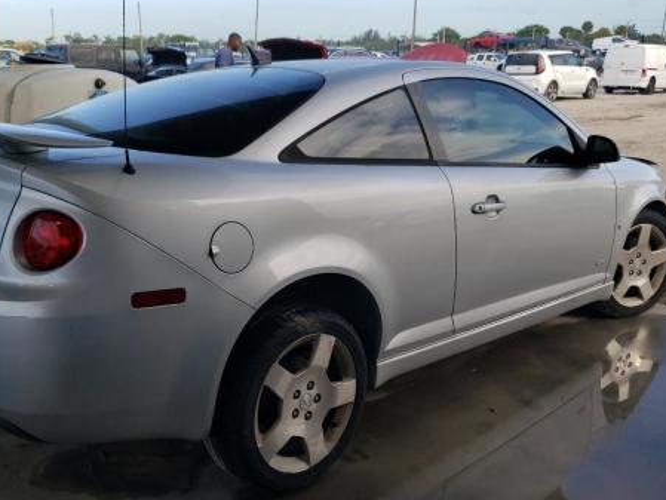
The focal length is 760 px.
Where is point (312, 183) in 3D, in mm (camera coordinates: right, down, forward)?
(-73, -231, 2637)

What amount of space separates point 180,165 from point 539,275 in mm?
1974

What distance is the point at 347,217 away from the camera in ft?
8.90

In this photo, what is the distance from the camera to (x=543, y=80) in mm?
22671

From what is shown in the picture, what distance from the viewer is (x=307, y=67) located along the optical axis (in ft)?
10.7

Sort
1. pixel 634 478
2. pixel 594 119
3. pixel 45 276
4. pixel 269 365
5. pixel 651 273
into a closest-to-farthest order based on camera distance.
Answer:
pixel 45 276, pixel 269 365, pixel 634 478, pixel 651 273, pixel 594 119

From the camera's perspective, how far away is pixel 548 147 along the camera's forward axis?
3787mm

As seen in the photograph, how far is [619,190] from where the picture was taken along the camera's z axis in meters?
4.15

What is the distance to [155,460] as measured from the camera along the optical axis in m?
2.95

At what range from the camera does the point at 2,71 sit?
568 centimetres

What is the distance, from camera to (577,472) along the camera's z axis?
3.00 metres

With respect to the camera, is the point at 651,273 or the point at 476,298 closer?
the point at 476,298

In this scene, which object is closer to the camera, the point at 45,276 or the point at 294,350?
the point at 45,276

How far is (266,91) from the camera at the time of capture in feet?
9.82

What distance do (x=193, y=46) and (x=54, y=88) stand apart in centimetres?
3563

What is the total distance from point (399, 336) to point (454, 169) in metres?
0.73

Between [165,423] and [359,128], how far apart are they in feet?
4.32

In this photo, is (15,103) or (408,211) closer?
(408,211)

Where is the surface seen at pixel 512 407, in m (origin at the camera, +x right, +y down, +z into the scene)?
(0.83, 0.73, 3.54)

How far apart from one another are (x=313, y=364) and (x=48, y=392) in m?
0.93

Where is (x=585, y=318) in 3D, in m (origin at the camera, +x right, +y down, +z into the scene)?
(1.56, 0.42, 4.78)

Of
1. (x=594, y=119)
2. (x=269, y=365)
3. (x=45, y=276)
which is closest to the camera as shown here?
(x=45, y=276)

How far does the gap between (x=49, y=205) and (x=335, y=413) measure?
1.33m
